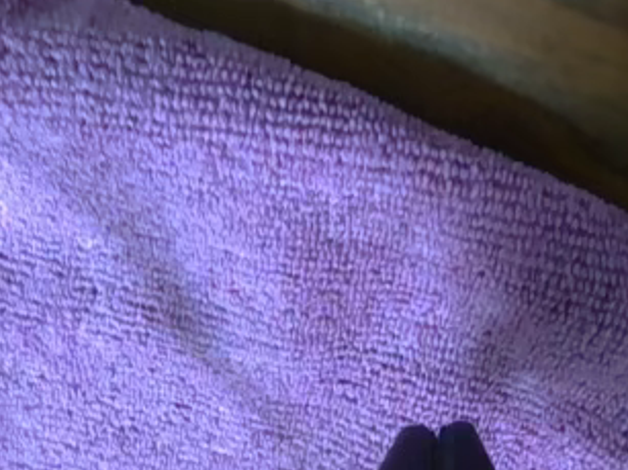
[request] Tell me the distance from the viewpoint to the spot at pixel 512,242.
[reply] About 9.4cm
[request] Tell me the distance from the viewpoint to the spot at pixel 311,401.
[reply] About 11.9cm
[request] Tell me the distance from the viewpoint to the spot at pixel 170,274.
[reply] About 11.8cm
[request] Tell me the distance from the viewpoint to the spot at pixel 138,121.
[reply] About 10.3cm
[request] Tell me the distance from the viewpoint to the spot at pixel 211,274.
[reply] About 11.4cm
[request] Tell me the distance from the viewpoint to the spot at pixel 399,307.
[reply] About 10.6cm
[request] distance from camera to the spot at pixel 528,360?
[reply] About 10.1cm
